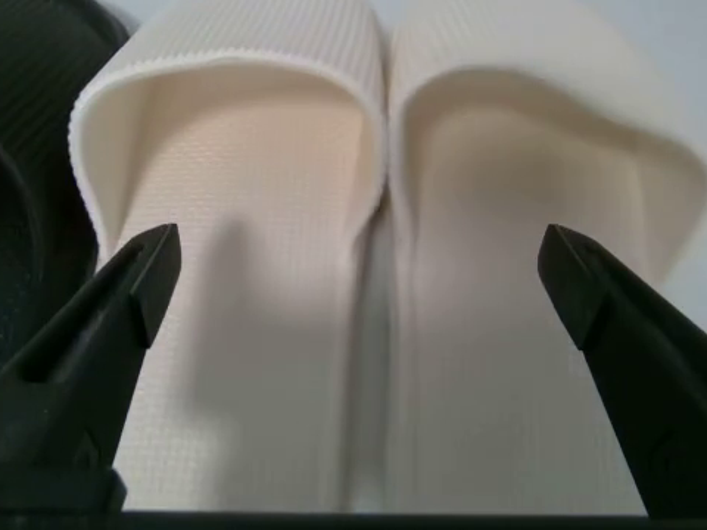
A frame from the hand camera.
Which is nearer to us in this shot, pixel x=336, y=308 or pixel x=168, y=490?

pixel x=168, y=490

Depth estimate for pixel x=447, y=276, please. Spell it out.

seventeen centimetres

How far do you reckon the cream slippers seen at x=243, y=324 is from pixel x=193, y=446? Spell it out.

four centimetres

